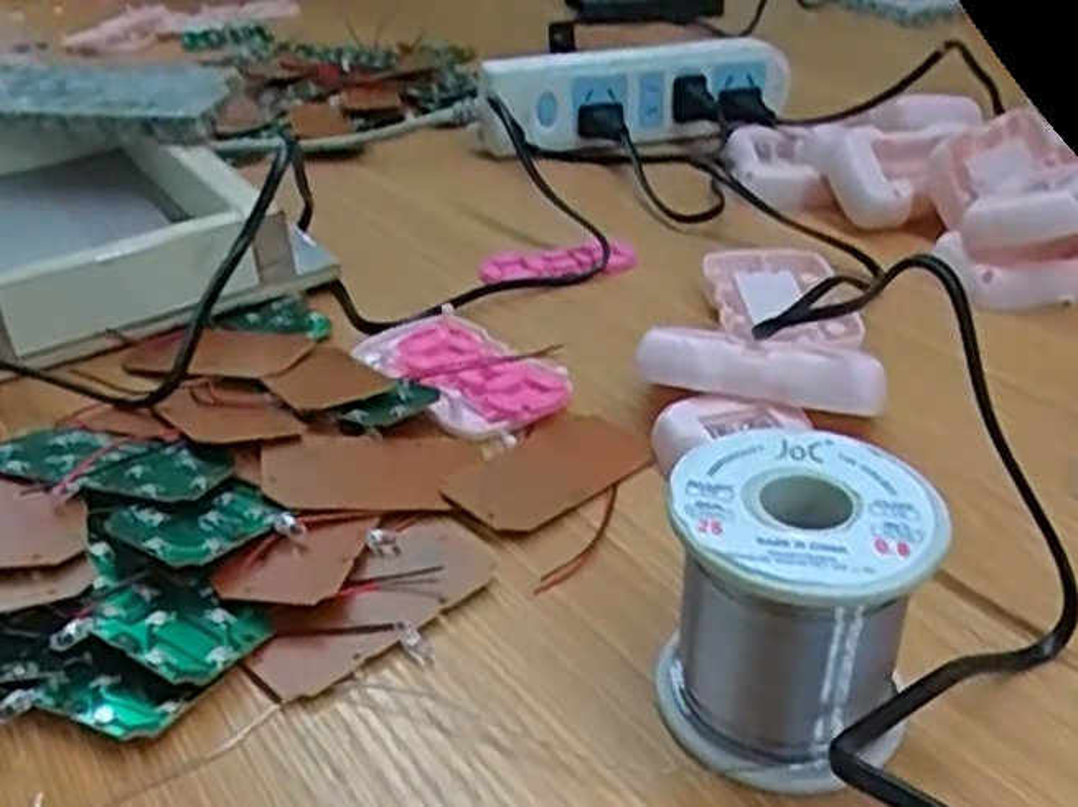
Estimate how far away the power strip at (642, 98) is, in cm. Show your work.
Edges: (477, 107), (790, 78)
True size ≈ 19.2 cm
Size in the image = √((790 − 477)² + (107 − 78)²) = 314 px
Focal length ≈ 1080 px
Depth = focal length × true size ÷ size in the image = 1080 × 19.2 ÷ 314 = 66.0 cm
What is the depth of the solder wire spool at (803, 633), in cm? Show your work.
Edges: (803, 429), (803, 795)
True size ≈ 8.9 cm
Size in the image = 795 − 429 = 366 px
Depth = focal length × true size ÷ size in the image = 1080 × 8.9 ÷ 366 = 26.3 cm
